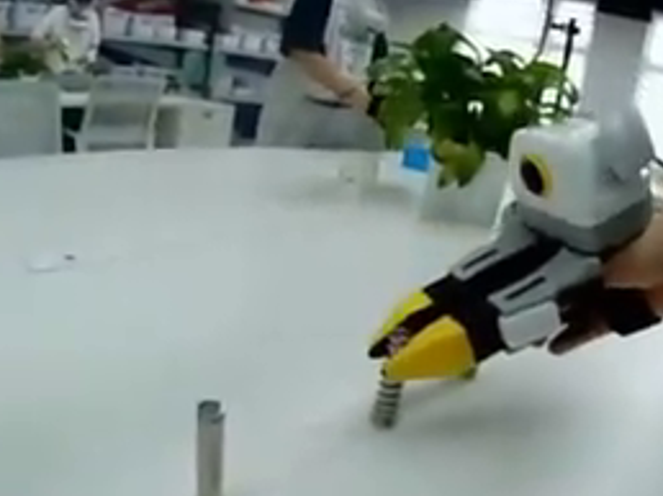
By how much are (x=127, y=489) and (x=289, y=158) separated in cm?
118.2

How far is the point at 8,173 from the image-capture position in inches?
32.62

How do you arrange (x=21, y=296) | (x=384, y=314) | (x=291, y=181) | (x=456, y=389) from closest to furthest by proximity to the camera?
(x=456, y=389) < (x=21, y=296) < (x=384, y=314) < (x=291, y=181)

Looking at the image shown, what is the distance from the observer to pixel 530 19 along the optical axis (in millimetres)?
5009

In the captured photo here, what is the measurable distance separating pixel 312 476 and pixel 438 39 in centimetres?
82.9

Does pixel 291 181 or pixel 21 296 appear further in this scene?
pixel 291 181

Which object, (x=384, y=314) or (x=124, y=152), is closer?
(x=384, y=314)

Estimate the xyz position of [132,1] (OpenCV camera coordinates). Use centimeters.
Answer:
(-200.0, -243.6, 472.6)

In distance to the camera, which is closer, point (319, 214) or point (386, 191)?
point (319, 214)

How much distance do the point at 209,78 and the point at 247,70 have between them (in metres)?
1.094

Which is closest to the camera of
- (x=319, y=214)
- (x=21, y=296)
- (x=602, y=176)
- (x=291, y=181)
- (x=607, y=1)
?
(x=602, y=176)

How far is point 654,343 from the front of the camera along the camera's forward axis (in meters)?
0.488

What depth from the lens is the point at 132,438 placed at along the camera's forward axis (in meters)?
0.258

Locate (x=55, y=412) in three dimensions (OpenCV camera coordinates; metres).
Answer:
(-0.155, 0.087, 0.264)

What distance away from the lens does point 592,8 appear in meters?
4.635

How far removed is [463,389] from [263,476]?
0.167 meters

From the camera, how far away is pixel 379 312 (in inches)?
18.52

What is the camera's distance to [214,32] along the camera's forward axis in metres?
3.794

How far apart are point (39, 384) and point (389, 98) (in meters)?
0.786

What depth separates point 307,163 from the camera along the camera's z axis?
4.256 feet

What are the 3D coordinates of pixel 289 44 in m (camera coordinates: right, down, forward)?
(-0.131, -0.584, 1.490)

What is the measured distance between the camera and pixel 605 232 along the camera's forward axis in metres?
0.263

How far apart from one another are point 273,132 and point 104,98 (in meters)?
1.601
